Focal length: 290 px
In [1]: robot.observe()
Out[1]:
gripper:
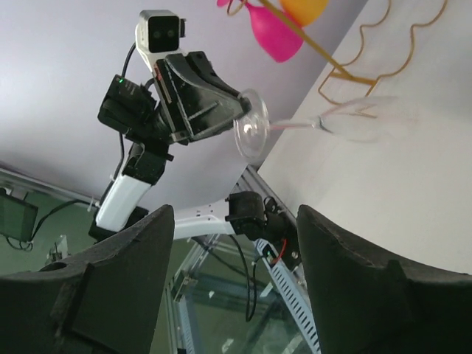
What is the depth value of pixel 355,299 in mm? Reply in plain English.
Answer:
Maybe 77mm.
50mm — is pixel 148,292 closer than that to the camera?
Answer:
no
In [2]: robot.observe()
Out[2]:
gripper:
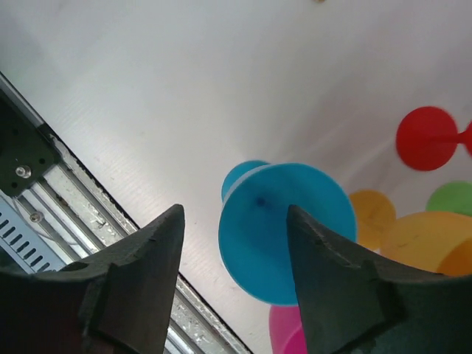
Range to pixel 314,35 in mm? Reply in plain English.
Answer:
Approximately 315mm.
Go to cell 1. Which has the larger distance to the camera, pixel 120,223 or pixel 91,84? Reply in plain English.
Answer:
pixel 91,84
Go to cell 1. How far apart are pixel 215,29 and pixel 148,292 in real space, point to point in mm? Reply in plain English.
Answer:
It's about 753mm.
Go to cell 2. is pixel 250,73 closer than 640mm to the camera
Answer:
yes
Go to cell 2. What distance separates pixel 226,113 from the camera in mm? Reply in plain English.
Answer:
Somewhere near 319mm.
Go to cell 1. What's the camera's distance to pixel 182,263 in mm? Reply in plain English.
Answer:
Somewhere near 1026mm.
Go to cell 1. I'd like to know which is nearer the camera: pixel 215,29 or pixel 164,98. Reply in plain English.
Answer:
Pretty sure it's pixel 164,98.
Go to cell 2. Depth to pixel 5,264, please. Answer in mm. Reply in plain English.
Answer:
Maybe 323mm.
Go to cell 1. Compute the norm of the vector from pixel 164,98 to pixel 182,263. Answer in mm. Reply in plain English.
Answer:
Straight line: 806mm.
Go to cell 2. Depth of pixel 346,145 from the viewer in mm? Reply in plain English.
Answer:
It's about 329mm away.
